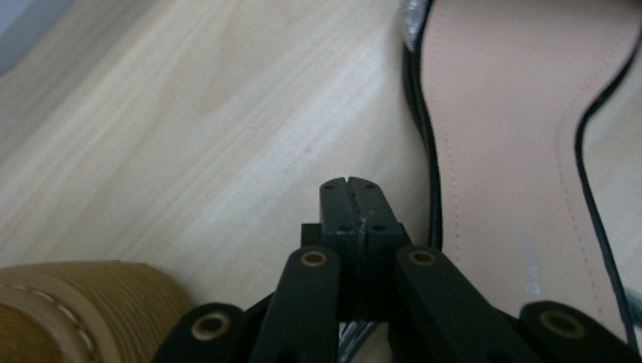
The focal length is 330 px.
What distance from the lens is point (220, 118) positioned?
0.471 ft

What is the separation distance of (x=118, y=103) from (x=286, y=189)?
8.8 centimetres

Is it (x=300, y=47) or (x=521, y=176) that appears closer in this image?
(x=521, y=176)

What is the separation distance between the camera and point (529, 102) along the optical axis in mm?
135

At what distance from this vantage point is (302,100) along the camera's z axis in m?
0.142

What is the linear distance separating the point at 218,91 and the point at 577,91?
0.497 feet

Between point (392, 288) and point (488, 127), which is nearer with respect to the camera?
point (392, 288)

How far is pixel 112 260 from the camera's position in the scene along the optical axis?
0.435ft

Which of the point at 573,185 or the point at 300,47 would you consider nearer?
the point at 573,185

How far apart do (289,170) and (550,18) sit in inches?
5.13

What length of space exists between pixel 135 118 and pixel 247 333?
0.126m

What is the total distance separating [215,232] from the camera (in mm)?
135

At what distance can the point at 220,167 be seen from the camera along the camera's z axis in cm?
14.0

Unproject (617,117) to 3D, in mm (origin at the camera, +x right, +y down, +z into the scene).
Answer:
(121, -26, 132)

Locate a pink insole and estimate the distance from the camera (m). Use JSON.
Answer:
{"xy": [521, 114], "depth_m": 0.134}

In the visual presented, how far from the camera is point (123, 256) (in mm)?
136

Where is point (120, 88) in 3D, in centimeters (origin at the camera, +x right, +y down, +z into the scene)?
(-9.2, -4.3, 14.9)

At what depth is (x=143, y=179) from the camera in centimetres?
14.1
